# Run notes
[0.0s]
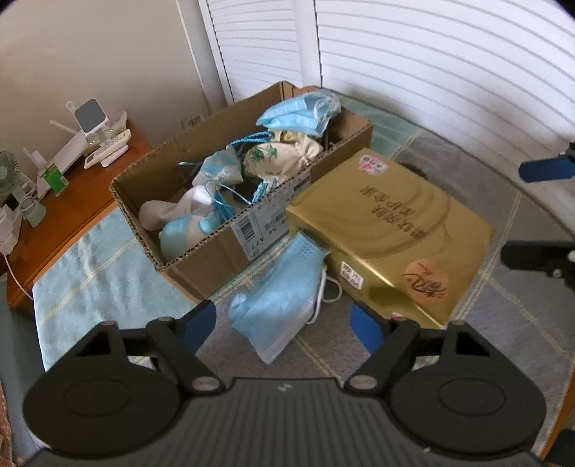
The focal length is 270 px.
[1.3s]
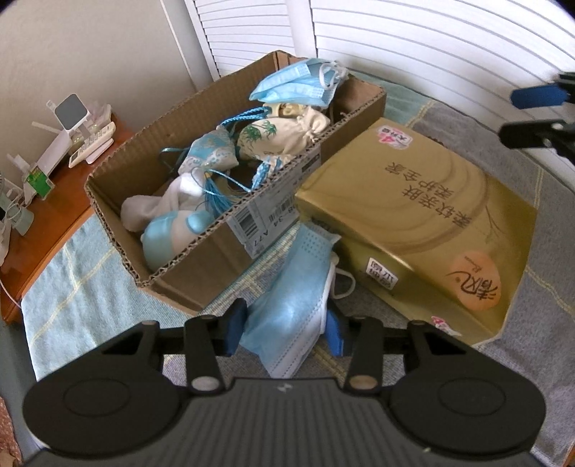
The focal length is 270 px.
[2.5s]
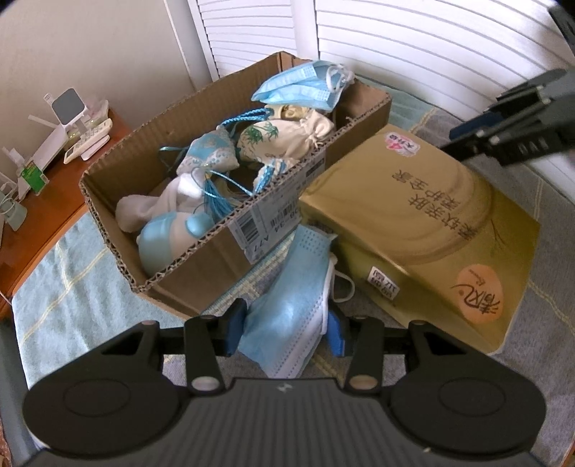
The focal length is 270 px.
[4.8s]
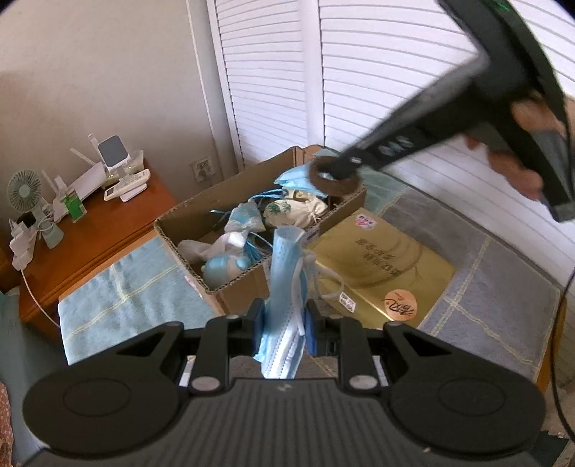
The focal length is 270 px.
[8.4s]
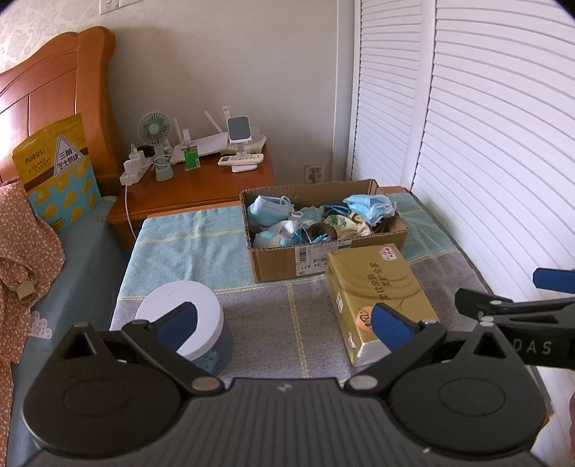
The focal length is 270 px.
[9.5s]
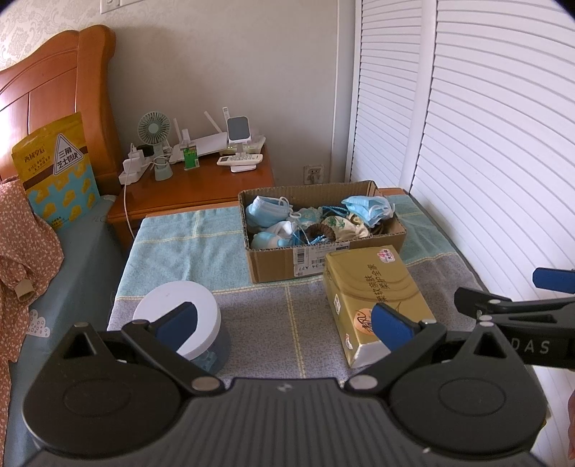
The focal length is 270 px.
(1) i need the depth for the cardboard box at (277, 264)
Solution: approx. 0.346 m
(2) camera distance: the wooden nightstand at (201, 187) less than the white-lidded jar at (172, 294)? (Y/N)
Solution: N
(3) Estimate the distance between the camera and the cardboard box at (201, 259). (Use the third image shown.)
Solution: approx. 0.133 m
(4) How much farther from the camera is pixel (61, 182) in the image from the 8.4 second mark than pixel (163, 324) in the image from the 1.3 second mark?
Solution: 0.380 m
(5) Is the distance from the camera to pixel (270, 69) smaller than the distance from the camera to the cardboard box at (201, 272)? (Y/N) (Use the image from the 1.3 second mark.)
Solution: N
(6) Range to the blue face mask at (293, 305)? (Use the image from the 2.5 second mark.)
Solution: approx. 0.130 m
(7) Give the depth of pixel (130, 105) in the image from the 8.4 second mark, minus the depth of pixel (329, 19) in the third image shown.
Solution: 0.475 m
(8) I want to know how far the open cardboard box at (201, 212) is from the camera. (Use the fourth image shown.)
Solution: approx. 0.330 m
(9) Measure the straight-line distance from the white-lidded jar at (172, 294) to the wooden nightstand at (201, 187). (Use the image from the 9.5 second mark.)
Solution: approx. 0.482 m
